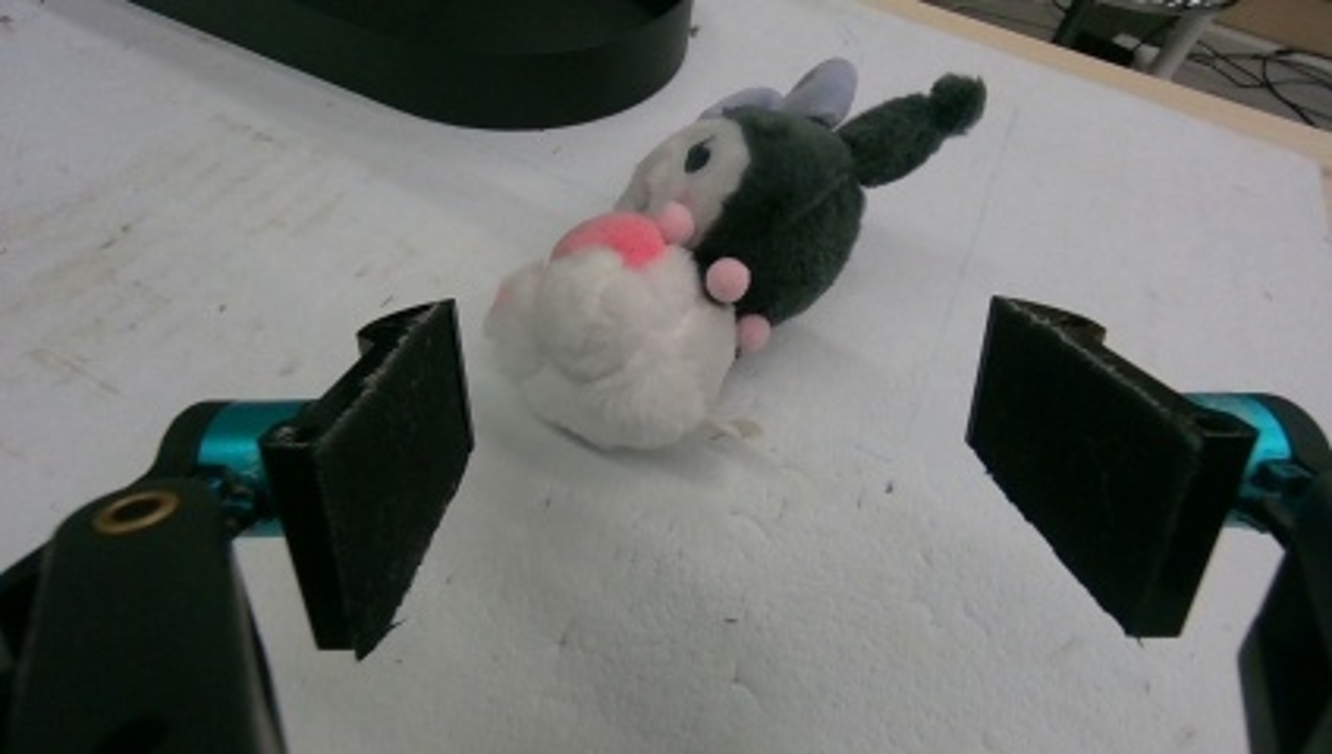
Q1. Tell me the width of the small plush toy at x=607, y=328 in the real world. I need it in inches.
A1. 1.9in

